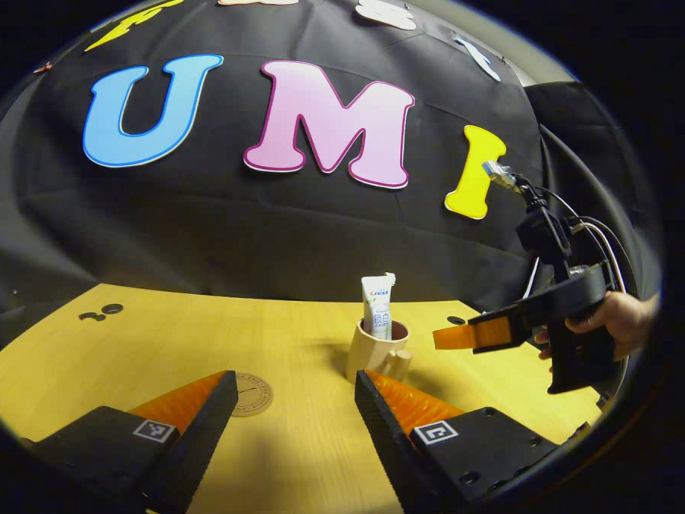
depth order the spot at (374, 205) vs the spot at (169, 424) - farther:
spot at (374, 205)
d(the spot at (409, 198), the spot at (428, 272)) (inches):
9.3
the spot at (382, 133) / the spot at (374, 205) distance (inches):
7.5
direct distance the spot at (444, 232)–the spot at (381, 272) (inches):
8.4
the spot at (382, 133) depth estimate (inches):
18.5
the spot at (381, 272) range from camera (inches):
23.5
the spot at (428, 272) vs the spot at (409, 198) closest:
spot at (409, 198)
